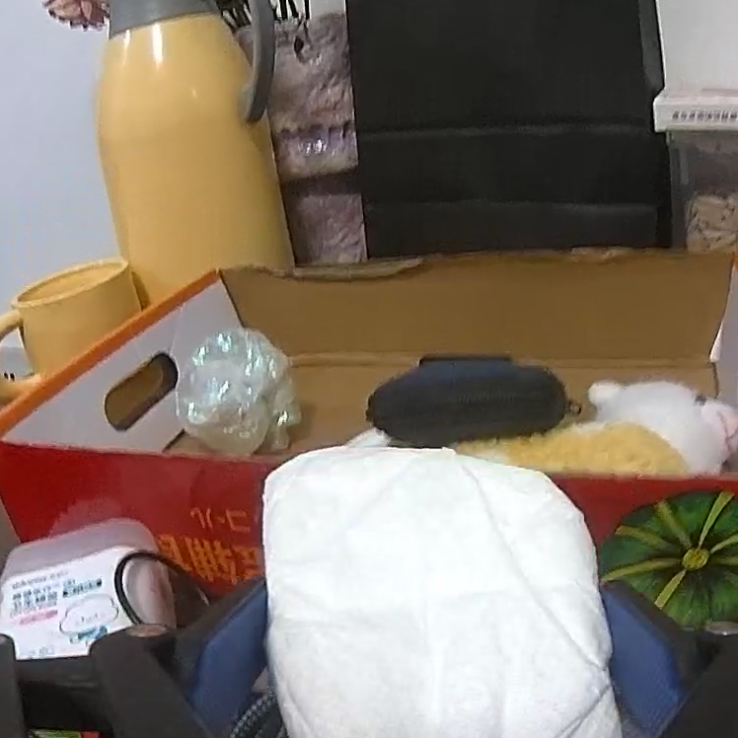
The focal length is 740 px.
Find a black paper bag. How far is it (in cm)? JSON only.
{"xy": [501, 82], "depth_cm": 53.1}
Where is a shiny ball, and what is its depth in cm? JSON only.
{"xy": [235, 393], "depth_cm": 34.9}
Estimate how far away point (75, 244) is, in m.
0.954
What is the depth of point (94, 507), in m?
0.267
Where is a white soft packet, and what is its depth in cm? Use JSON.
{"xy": [437, 615], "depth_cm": 11.6}
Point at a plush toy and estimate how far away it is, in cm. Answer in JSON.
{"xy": [649, 427], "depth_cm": 25.5}
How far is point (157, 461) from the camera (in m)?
0.243
